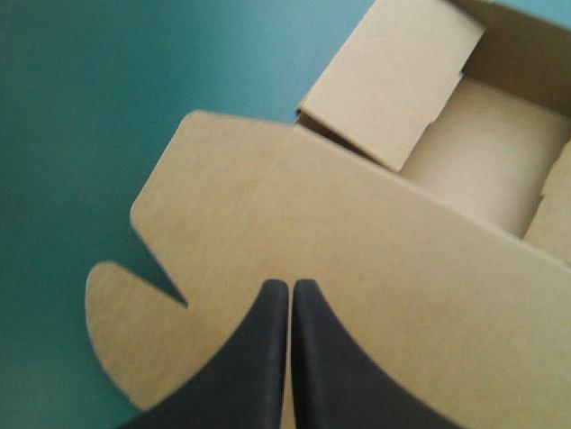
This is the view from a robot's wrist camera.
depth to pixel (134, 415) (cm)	39.3
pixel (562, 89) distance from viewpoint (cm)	40.9
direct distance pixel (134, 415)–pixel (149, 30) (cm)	42.3
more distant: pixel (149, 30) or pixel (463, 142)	pixel (149, 30)
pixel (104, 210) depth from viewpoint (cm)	46.2
